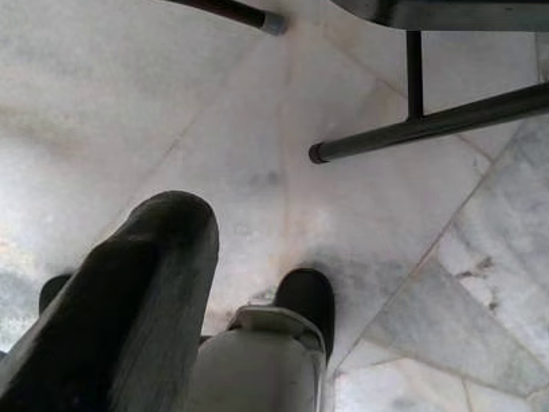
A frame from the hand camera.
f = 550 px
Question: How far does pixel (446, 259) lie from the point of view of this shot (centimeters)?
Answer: Its depth is about 61.1 centimeters.

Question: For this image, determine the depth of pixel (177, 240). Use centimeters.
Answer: I'd estimate 8.3 centimeters.

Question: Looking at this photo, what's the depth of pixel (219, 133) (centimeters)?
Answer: 64.5 centimeters.

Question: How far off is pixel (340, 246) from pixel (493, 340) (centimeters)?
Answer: Roughly 20.5 centimeters in a straight line.

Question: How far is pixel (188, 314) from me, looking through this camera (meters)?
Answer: Estimated at 0.089 meters.

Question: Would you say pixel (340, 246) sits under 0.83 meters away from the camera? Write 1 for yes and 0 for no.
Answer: 1

